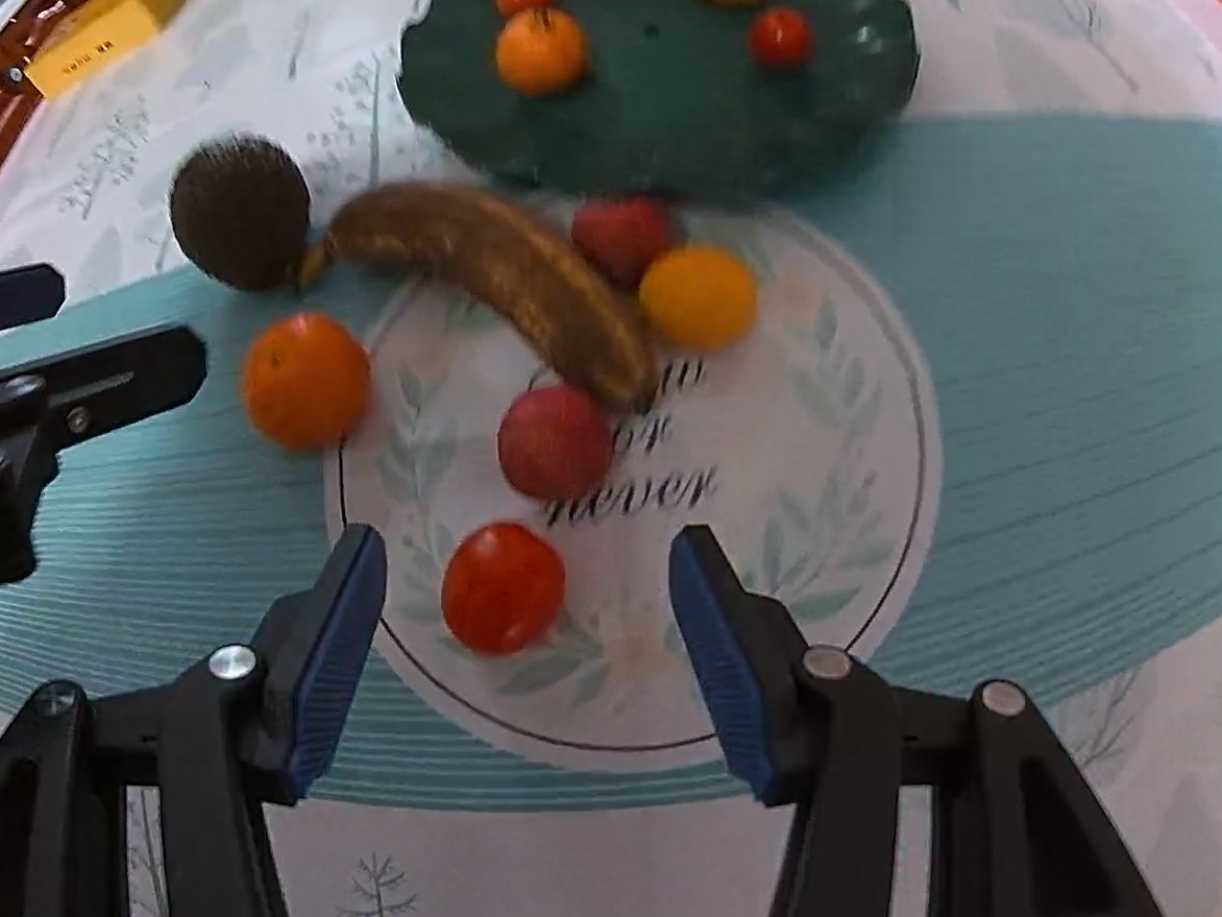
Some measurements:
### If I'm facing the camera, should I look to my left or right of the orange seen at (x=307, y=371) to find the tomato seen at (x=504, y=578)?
left

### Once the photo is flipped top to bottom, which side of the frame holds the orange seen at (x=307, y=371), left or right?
left

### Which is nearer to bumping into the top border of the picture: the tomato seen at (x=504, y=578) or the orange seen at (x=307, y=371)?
the orange

